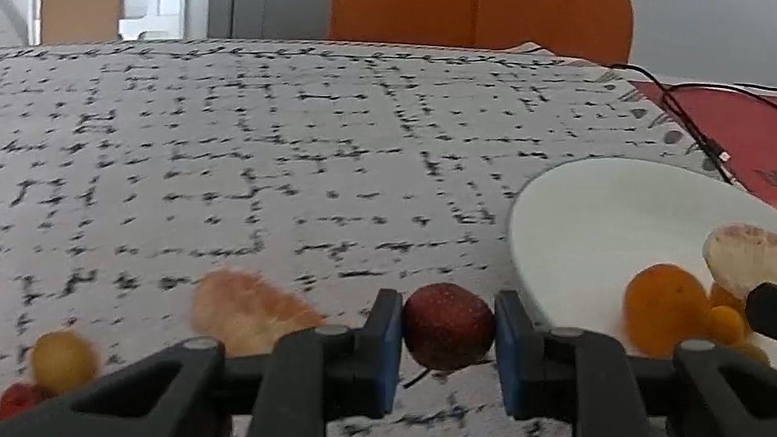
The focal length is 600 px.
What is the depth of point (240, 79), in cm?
42.7
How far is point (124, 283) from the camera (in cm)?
23.2
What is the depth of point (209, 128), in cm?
35.6
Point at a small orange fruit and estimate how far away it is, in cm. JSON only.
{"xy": [666, 302], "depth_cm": 24.5}
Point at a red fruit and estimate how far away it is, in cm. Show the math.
Location: (446, 321)
Endpoints: (448, 283), (448, 370)
Apparent span = 370 − 283 = 87 px
Physical span ≈ 2.1 cm
Depth = focal length × physical span / apparent span = 600 × 2.1 / 87 = 14.5 cm
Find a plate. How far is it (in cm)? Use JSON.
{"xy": [589, 222], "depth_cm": 32.0}
